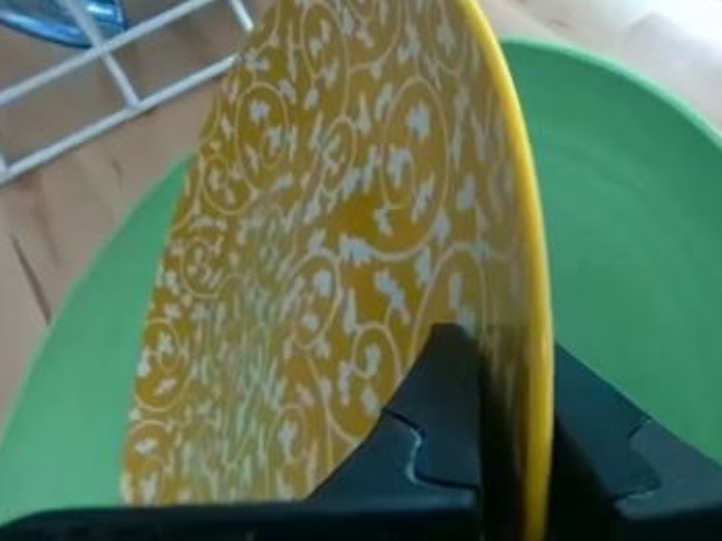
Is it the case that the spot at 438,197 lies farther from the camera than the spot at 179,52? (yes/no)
No.
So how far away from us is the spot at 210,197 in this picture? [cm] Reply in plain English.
Depth: 20.1 centimetres.
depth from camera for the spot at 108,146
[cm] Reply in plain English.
Estimated at 31.6 centimetres.
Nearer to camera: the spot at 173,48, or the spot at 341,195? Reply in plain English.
I'd say the spot at 341,195.
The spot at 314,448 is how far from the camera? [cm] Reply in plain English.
Its depth is about 14.5 centimetres.
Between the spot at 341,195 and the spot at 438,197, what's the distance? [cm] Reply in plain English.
It comes to 4.2 centimetres.
